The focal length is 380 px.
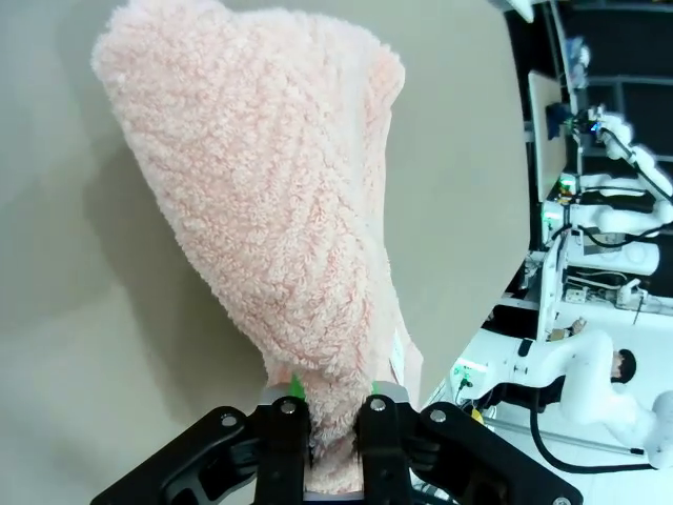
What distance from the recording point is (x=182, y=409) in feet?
0.690

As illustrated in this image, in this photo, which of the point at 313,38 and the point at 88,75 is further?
the point at 88,75

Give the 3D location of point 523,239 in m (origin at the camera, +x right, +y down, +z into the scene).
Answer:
(0.444, -0.045, 0.829)

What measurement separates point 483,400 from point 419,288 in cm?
76.5

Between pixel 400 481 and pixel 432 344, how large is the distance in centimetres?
41.7

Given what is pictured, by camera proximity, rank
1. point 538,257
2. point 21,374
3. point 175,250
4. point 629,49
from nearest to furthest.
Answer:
point 21,374 → point 175,250 → point 538,257 → point 629,49

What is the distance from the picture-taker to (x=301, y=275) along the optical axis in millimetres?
108

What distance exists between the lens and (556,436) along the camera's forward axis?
238.7 centimetres

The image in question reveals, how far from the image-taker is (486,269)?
617 mm

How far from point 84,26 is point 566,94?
393.2cm

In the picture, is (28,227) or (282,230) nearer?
(282,230)

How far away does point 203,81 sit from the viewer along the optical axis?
8.8cm

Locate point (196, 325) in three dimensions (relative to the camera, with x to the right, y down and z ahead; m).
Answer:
(-0.083, 0.040, 0.215)

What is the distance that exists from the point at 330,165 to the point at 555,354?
85.5 cm

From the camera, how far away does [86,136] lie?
6.02 inches

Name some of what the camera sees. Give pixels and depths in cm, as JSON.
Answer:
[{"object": "pink cloth", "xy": [274, 233], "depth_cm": 10.5}]

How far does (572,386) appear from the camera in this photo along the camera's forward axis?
0.689 metres

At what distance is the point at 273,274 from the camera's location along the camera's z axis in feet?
0.350
